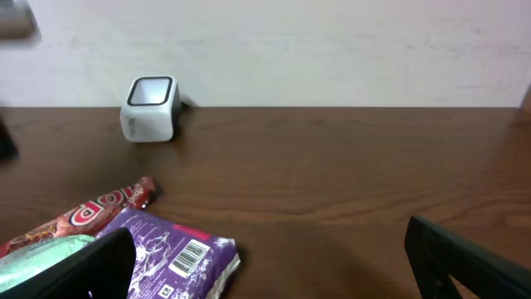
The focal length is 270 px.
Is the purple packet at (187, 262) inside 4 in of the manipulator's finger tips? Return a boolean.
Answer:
False
